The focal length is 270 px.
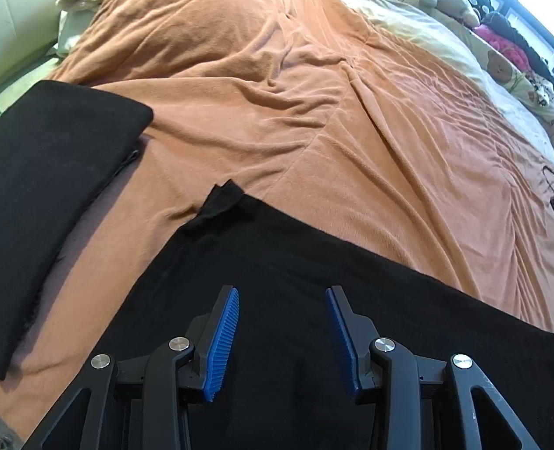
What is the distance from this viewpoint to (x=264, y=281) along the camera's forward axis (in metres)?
0.196

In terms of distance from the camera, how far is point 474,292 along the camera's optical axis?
24.4cm

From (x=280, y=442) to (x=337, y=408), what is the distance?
0.047 meters

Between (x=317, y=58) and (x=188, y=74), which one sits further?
(x=317, y=58)

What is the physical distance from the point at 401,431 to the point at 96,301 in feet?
0.677

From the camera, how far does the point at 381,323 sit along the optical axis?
0.644 ft

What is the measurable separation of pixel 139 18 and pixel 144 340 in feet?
1.289

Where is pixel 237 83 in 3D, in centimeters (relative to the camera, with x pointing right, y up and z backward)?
(-5.3, 18.6, -32.1)

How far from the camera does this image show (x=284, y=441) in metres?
0.136

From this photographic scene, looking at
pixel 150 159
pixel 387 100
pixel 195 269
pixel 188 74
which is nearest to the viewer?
pixel 195 269

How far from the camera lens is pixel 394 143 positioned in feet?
1.058

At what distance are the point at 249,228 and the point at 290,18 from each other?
474mm

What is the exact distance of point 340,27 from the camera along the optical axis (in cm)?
52.8

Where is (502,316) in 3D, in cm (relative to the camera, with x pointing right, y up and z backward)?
(26.4, -10.8, -22.2)

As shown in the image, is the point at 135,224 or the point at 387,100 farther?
the point at 387,100

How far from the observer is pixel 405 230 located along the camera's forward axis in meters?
0.266

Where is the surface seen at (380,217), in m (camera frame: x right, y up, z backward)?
(0.108, 0.008, -0.270)

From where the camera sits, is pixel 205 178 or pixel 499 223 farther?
pixel 499 223

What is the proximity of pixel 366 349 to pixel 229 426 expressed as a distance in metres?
0.121

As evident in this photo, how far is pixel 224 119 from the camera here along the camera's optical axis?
297 millimetres

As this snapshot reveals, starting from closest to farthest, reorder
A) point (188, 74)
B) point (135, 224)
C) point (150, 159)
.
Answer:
point (135, 224), point (150, 159), point (188, 74)

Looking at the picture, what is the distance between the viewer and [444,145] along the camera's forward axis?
36.4 centimetres

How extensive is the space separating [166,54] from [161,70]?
0.024 m
